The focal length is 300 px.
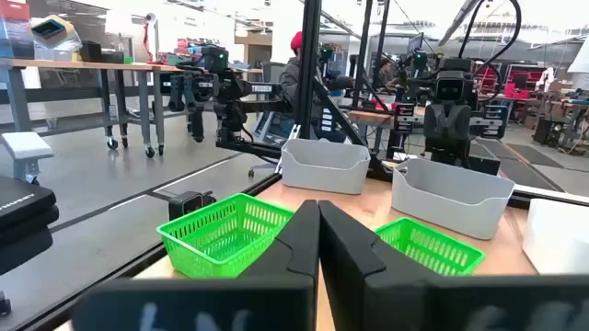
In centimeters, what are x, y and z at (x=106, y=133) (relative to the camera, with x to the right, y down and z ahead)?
(-240.3, -40.7, 380.9)

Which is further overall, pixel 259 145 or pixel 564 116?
pixel 564 116

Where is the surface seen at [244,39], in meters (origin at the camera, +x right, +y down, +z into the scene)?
(-0.739, -1.892, 4.488)

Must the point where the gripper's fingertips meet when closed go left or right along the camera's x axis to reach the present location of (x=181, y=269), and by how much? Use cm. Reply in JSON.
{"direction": "left", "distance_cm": 14.5}

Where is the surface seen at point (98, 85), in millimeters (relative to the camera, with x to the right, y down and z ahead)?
(-2327, -959, 3526)

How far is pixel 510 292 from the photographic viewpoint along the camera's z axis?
3.4cm

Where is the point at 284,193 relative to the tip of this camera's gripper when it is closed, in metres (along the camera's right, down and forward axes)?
(-0.029, 0.042, 0.535)

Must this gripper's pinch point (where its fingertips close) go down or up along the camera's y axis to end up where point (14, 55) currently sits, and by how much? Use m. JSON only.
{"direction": "up", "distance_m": 0.759}

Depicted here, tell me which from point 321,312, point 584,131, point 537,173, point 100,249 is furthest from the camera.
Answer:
point 584,131

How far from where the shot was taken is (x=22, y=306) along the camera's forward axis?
1.323m

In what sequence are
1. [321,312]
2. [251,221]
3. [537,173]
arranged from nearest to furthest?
[321,312], [251,221], [537,173]

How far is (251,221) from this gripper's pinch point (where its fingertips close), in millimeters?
376

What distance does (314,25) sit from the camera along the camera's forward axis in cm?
74.4

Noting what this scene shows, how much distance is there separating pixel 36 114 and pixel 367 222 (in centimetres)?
405.7

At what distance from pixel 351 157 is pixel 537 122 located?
216.20 inches

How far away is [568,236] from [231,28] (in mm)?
4913

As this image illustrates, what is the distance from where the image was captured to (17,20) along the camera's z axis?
78.31 inches

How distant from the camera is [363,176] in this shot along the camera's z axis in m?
0.660

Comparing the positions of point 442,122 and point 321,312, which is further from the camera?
point 442,122

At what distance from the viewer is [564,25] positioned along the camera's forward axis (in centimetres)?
392.2

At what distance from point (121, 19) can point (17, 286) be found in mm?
2899

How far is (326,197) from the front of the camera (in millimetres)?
642

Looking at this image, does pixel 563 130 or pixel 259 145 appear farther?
pixel 563 130

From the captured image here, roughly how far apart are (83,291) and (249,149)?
2.081 ft

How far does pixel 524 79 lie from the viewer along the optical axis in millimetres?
4363

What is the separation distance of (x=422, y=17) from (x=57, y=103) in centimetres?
452.4

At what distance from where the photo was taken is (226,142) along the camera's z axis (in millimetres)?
948
